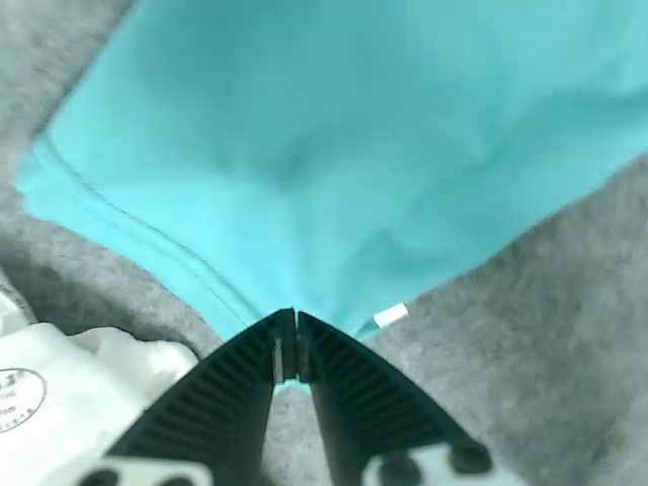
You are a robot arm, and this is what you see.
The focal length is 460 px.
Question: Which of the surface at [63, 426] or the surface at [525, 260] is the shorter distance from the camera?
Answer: The surface at [63, 426]

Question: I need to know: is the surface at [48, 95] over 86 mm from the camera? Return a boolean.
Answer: True

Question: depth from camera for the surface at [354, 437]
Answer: 86 mm

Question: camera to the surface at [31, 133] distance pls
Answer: 171 mm

